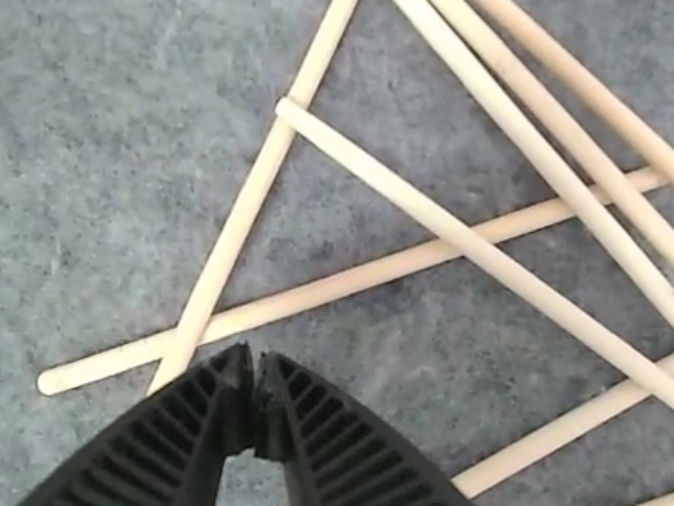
the slanted chopstick located at (264, 184) distance from the point at (167, 250):
2.8 centimeters
the slanted chopstick located at (264, 184) depth from viewpoint:
16.4 centimeters
depth gap the point at (167, 250) vs the point at (159, 426):
5.3 centimeters
the point at (55, 305) camera range:
15.8 centimeters
the point at (580, 441) distance to camera:
16.8 centimeters
camera-to-point at (632, 220) distance:
17.1 centimeters
distance from the point at (270, 479) to the point at (632, 220):
10.5 centimeters
